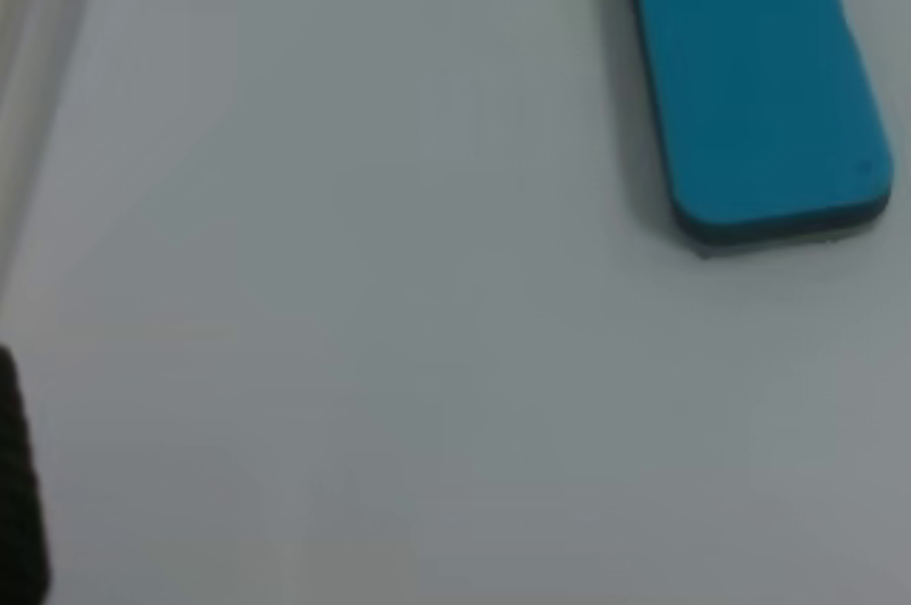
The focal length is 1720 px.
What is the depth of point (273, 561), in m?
0.329
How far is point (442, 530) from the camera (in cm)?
33.2
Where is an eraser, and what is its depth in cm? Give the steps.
Position in the image: (753, 40)
Endpoints: (642, 59), (844, 17)
Size in pixels = √((844 - 642)² + (59 - 17)²) = 206 px
Real size ≈ 4.5 cm
Depth = focal length · real size / size in pixels = 1720 · 4.5 / 206 = 37.6 cm
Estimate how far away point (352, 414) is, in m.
0.348
